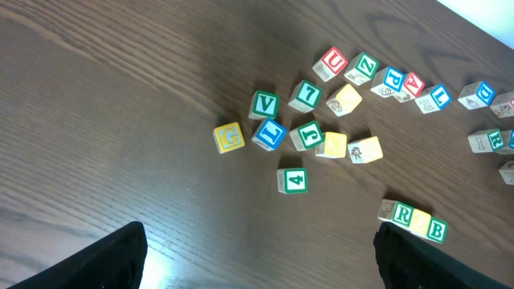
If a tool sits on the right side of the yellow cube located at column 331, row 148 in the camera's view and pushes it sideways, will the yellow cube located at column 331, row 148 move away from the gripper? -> no
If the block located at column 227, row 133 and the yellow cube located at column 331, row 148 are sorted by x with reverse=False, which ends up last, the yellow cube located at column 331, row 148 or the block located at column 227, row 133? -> the yellow cube
